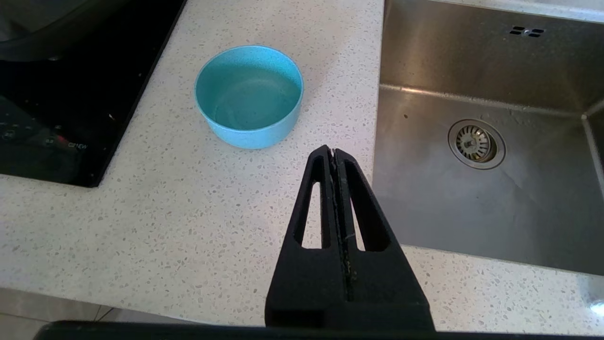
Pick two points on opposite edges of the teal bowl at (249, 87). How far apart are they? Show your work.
Physical size ~ 12.1 cm
Edge pixels: (238, 147), (257, 45)
Size in pixels = sqrt((257 - 238)**2 + (147 - 45)**2) = 104 px
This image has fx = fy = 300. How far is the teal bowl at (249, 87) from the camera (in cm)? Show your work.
Distance = focal length * physical size / size in pixels = 300 * 12.1 / 104 = 34.9 cm
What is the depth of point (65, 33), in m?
0.352
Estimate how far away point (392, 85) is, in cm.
58.1
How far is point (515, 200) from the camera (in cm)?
48.5
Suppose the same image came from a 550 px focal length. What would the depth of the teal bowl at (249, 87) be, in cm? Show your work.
Distance = focal length * physical size / size in pixels = 550 * 12.1 / 104 = 64.0 cm
